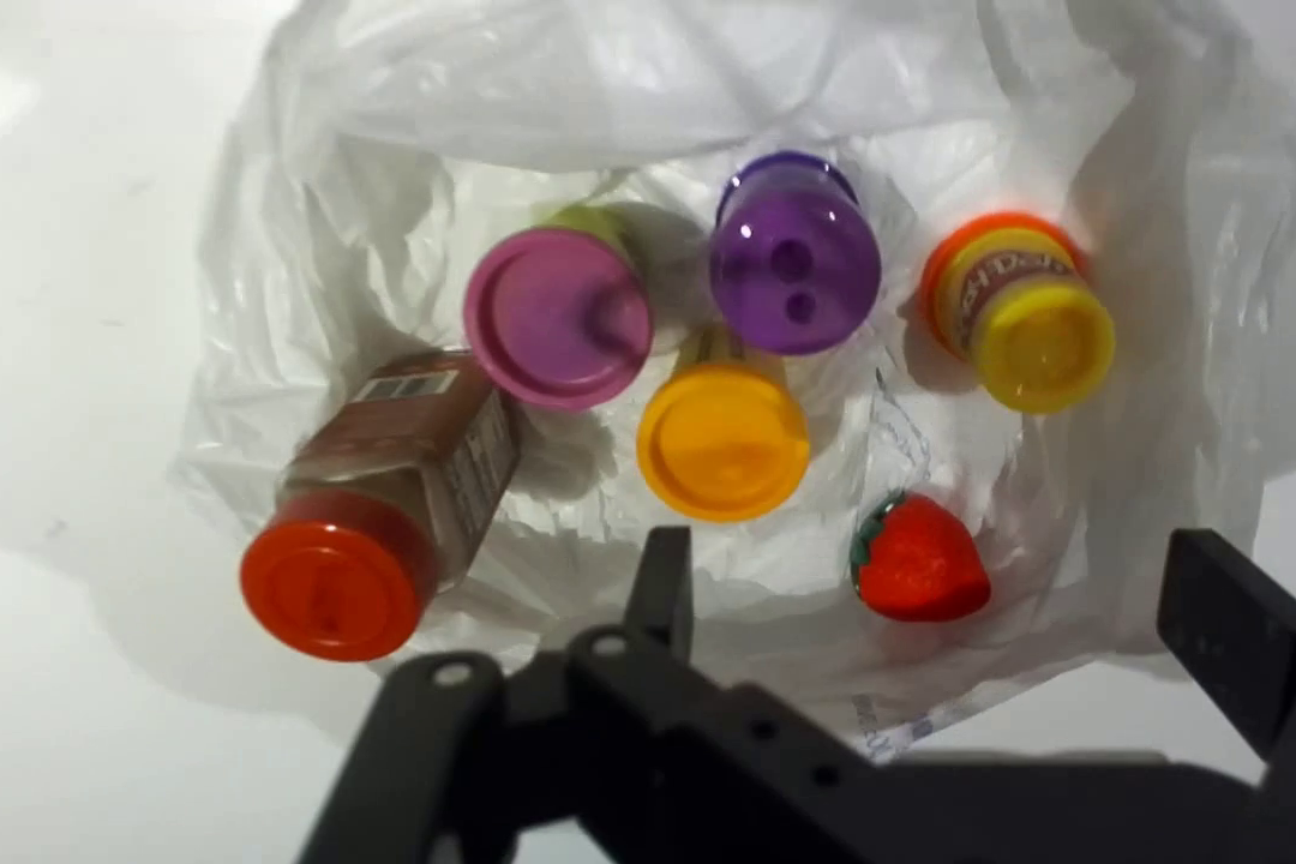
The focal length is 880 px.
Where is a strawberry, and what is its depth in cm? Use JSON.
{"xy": [923, 562], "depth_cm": 29.9}
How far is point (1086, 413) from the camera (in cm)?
28.2
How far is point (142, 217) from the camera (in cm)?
27.7
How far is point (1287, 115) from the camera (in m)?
0.218
